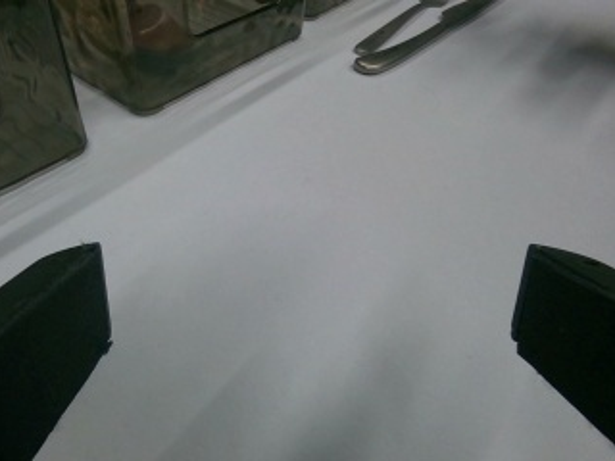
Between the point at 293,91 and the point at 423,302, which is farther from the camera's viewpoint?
the point at 293,91

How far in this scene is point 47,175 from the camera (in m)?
0.180

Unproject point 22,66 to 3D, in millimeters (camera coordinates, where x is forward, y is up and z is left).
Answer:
(148, 63, 108)

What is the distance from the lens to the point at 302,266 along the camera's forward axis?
169 mm

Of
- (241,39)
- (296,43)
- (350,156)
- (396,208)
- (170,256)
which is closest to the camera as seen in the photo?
(170,256)

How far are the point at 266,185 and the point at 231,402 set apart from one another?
0.102m

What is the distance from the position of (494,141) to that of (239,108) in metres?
0.148

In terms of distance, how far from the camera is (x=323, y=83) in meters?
0.265

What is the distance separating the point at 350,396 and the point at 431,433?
0.027 m

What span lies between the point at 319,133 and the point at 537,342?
0.167 metres

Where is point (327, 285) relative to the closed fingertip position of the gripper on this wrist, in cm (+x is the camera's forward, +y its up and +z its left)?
(5.2, -1.5, -0.7)

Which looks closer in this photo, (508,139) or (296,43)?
(508,139)

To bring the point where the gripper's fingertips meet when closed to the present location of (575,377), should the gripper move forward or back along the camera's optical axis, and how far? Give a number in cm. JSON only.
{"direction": "back", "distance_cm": 3.5}

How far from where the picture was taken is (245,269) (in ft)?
0.536

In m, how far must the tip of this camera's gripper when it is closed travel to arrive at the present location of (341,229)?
0.073

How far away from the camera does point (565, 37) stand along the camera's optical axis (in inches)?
14.39

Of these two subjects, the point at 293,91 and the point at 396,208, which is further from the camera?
the point at 293,91

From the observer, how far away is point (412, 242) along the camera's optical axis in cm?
18.6

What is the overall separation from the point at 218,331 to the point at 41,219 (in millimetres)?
91

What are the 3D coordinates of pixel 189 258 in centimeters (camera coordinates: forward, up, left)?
(16.3, -1.1, 4.7)

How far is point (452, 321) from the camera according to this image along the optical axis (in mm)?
162

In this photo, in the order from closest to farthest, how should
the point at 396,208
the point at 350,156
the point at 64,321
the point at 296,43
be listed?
the point at 64,321 → the point at 396,208 → the point at 350,156 → the point at 296,43

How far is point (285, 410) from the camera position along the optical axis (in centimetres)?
13.1

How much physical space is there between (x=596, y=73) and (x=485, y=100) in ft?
0.381

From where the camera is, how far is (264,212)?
18.5 cm

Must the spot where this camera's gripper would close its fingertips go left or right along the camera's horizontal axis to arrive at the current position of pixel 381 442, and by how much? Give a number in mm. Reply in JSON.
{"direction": "right", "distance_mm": 22}

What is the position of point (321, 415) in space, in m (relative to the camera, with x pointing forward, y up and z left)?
(0.131, -0.058, -0.004)
